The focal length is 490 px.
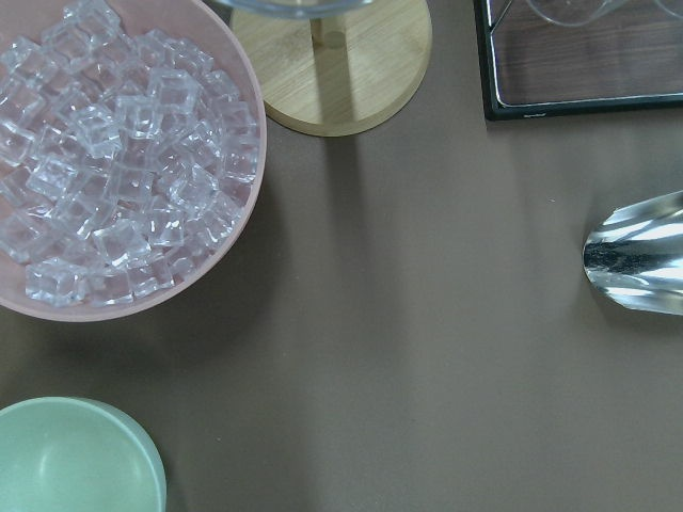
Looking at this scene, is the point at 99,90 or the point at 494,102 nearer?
the point at 99,90

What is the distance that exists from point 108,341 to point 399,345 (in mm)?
214

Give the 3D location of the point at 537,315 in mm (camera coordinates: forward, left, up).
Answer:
(365, -144, -45)

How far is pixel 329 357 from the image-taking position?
36.2cm

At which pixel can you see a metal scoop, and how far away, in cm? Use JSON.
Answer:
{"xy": [635, 267], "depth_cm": 34.6}

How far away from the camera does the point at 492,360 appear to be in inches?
14.29

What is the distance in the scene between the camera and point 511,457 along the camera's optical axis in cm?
35.9

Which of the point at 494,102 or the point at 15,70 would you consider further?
the point at 494,102

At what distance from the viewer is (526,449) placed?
1.178ft

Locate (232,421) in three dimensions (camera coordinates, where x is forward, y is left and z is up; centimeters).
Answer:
(35.9, 8.1, -12.2)

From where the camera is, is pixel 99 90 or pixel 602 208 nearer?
pixel 99 90

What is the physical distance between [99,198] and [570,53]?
1.157 ft

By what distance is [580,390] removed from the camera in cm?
36.2

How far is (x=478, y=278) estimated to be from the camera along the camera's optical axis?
36.7 cm

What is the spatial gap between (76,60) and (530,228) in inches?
13.18

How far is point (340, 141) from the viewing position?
0.372 meters

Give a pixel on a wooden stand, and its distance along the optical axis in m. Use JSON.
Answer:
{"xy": [331, 64], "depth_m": 0.364}

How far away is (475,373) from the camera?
0.362 meters

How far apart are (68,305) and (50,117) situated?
128 millimetres
